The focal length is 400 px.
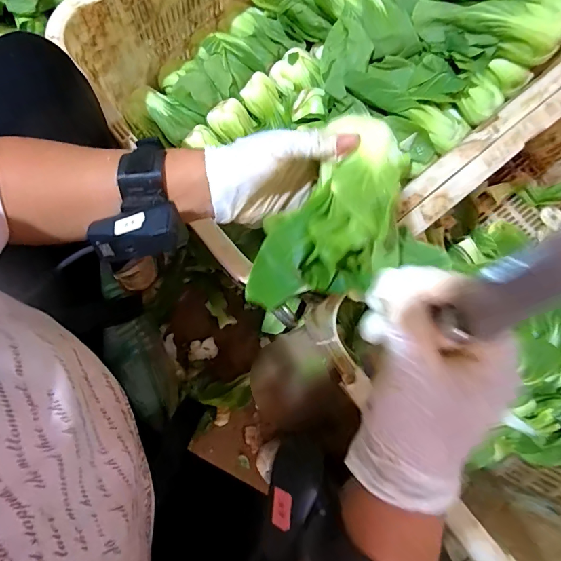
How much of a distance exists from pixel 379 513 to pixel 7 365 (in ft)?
0.770

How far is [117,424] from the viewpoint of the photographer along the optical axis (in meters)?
0.306

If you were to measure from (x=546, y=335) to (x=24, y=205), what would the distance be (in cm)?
78.9

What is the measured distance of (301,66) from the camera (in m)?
0.611

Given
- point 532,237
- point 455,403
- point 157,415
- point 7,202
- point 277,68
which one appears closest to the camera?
point 455,403

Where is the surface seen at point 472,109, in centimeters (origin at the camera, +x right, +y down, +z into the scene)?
(26.0, -24.2, 56.6)

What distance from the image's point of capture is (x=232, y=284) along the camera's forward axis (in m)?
0.757

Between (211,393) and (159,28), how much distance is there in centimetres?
62.3

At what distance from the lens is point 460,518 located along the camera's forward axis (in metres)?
0.421

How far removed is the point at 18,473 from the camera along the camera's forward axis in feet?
0.716

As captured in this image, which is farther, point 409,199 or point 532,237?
point 532,237

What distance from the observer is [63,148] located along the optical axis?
0.294m

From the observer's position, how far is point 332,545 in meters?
0.258

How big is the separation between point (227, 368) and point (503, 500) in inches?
18.19

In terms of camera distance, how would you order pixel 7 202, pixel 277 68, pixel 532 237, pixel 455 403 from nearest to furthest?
pixel 455 403, pixel 7 202, pixel 277 68, pixel 532 237

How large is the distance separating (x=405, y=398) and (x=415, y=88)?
19.45 inches

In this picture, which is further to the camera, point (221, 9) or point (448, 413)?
point (221, 9)

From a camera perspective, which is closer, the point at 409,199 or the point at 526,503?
the point at 409,199

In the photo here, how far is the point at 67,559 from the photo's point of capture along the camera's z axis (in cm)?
21.3

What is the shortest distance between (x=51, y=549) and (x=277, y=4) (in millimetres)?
731

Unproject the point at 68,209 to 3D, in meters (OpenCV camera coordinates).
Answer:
(-0.169, -0.057, 0.290)

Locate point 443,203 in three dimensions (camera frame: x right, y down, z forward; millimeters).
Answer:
(172, -88, 453)

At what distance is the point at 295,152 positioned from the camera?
27.5cm
